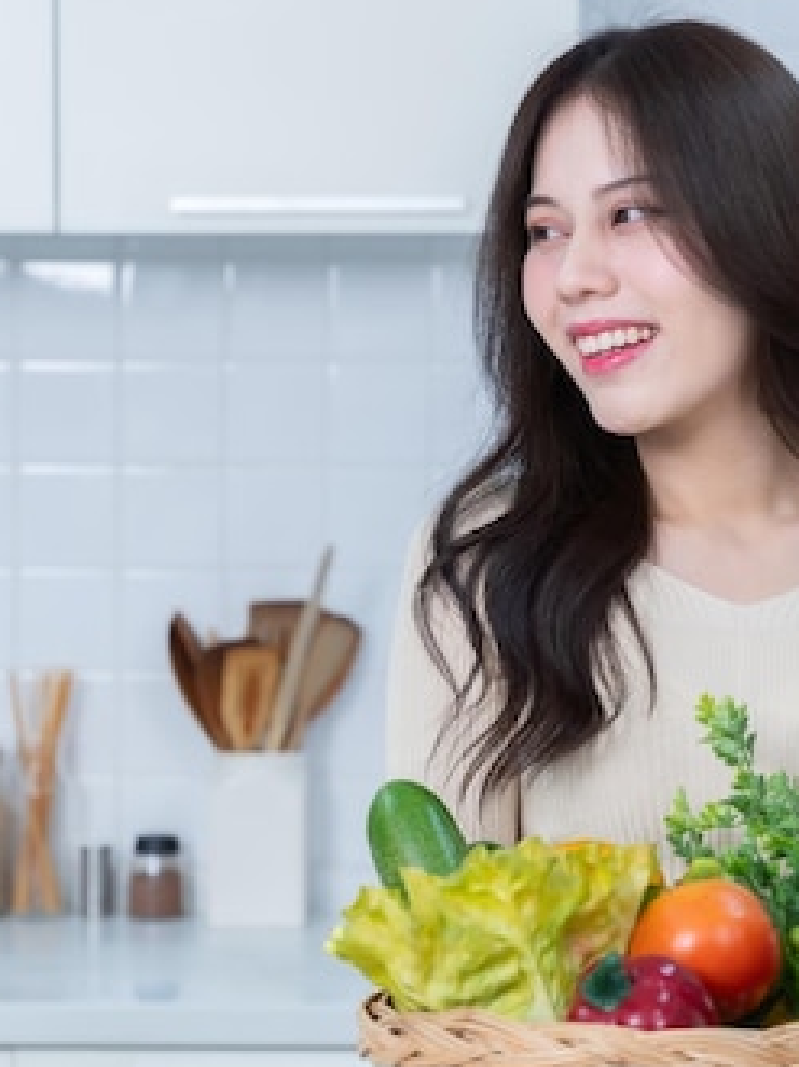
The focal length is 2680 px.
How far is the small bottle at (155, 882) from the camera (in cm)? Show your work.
Edge pixels: (155, 833), (155, 920)
True span ≈ 10.3 cm
Span in pixels = 920 - 833 = 87 px
Distance from the camera = focal length × true span / span in pixels = 2680 × 10.3 / 87 = 317.3 cm
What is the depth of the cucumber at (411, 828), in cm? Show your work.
Edge pixels: (401, 779), (401, 889)
True span ≈ 6.6 cm
Span in pixels = 889 - 779 = 110 px
Distance from the camera = focal length × true span / span in pixels = 2680 × 6.6 / 110 = 160.8 cm
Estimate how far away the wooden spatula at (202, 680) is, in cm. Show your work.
Edge pixels: (176, 612), (226, 749)
True span ≈ 17.2 cm
Span in pixels = √((226 - 176)² + (749 - 612)²) = 146 px
Distance from the camera = focal length × true span / span in pixels = 2680 × 17.2 / 146 = 315.7 cm
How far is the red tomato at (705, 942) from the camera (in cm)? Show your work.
Edge pixels: (647, 903), (771, 992)
True span ≈ 8.1 cm
Span in pixels = √((771 - 647)² + (992 - 903)²) = 153 px
Distance from the camera = focal length × true span / span in pixels = 2680 × 8.1 / 153 = 141.9 cm
